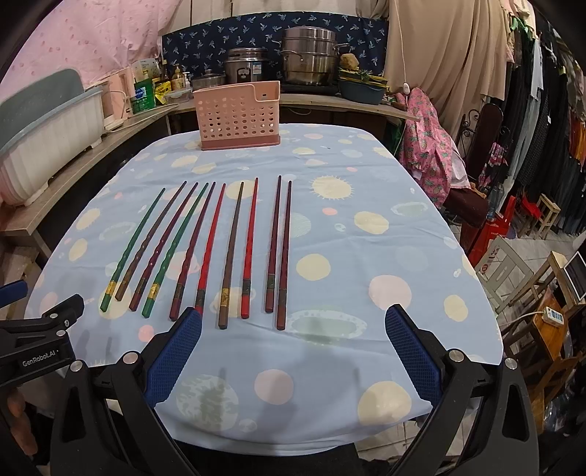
The rice cooker near (243, 66) appears at a camera distance of 87 cm.
The nearer to the camera, of the pink perforated utensil holder near (238, 115) and pixel (352, 422), is pixel (352, 422).
Of the pair pixel (129, 106) and pixel (128, 193), the one farther out is pixel (129, 106).
The camera depth at pixel (146, 219) is 29 cm.
With pixel (273, 111) set to zero depth, pixel (350, 73) sits at 34 cm.
Pixel (342, 215) lies at roughly 30 cm from the camera.
